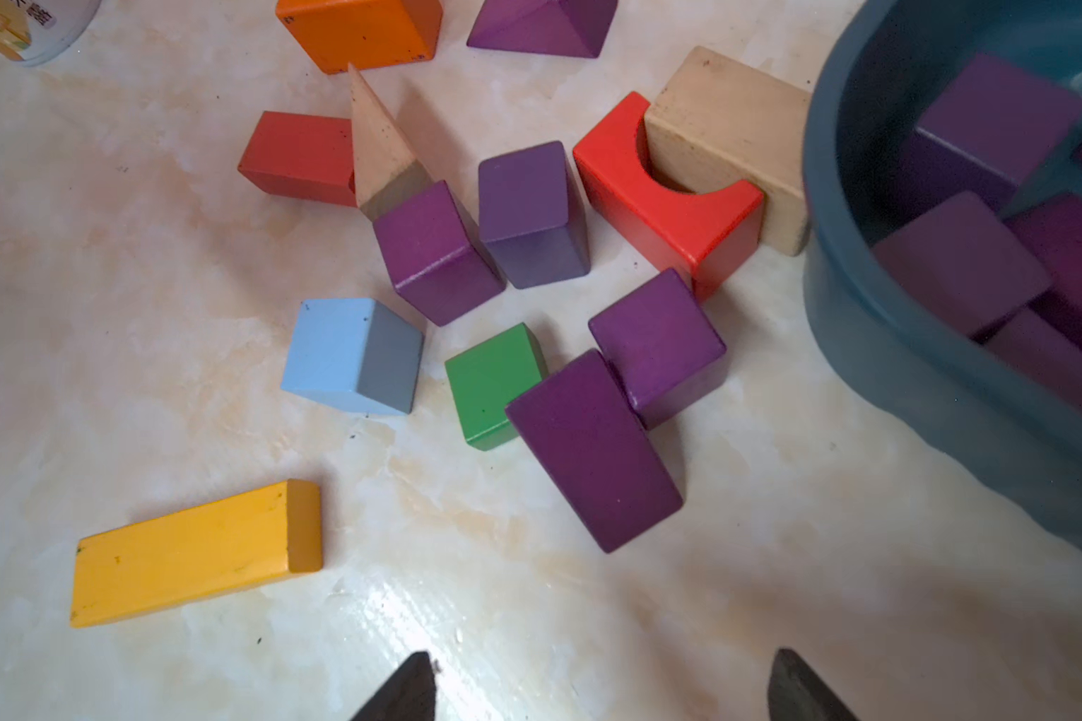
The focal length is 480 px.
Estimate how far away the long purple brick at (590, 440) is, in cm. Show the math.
True size ≈ 5.2 cm
Opposite edges: (549, 377), (649, 528)
Size in pixels = √((649 − 549)² + (528 − 377)²) = 181 px
Distance from the camera = focal length × true size ÷ size in pixels = 480 × 5.2 ÷ 181 = 13.8 cm
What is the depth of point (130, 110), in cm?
25.2
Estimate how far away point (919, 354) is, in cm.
8.3
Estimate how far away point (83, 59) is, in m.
0.272
